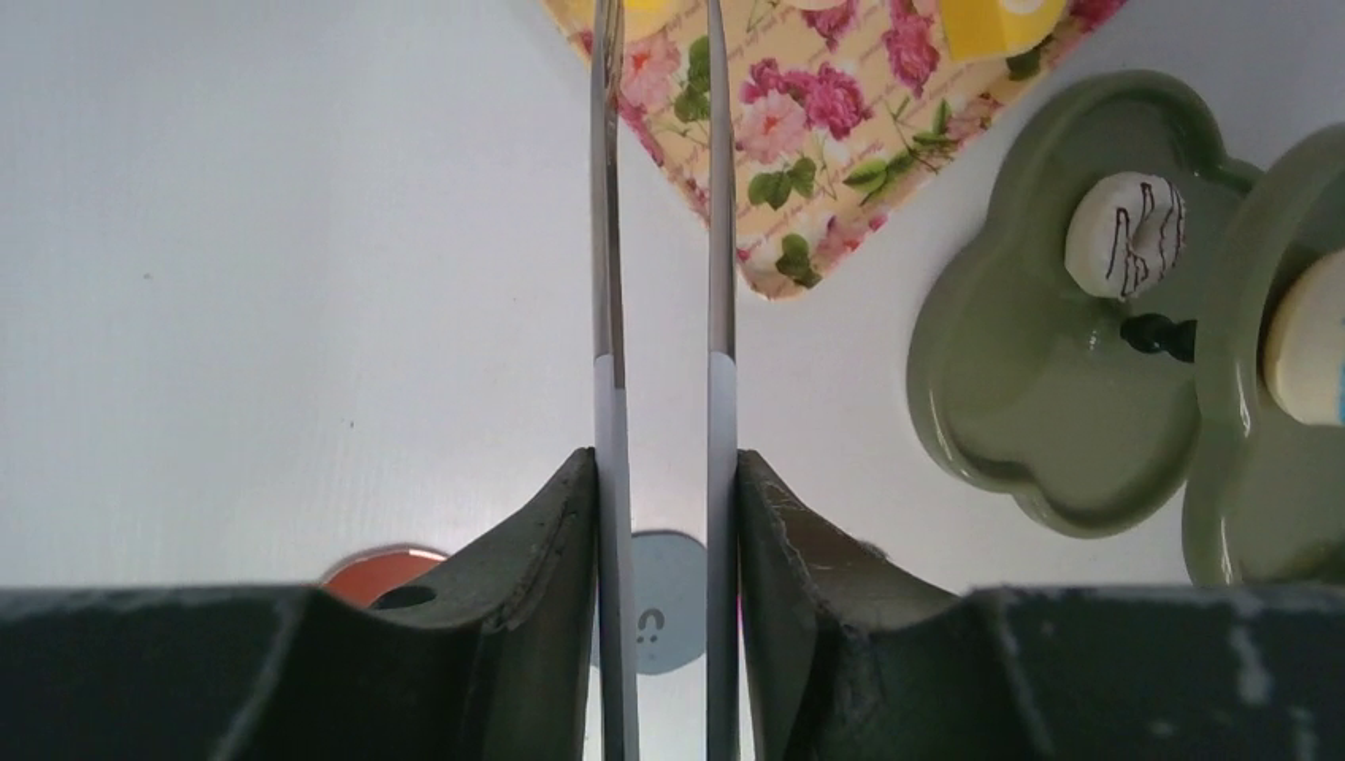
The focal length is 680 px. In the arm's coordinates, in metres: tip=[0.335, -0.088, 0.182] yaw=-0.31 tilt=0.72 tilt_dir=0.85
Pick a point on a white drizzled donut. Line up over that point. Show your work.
White drizzled donut: at (1123, 237)
Going straight down, the gripper lands at: (545, 338)
Error right in the picture: about 0.303 m
Error up in the picture: about 0.043 m
Picture right, in the arm's axes = (cos(yaw), sin(yaw)) = (cos(-0.31), sin(-0.31)) = (0.952, -0.305)
Picture up, in the arm's axes = (-sin(yaw), cos(yaw)) = (0.305, 0.952)
Move = error right * picture right + error up * picture up = 0.303 * (0.952, -0.305) + 0.043 * (0.305, 0.952) = (0.302, -0.051) m
Goal = tip + move = (0.335, -0.088) + (0.302, -0.051) = (0.637, -0.139) m
Distance to move = sqrt(0.302^2 + (-0.051)^2) = 0.306 m
Lined up before moving (within 0.02 m)? 0.306 >= 0.02, so no
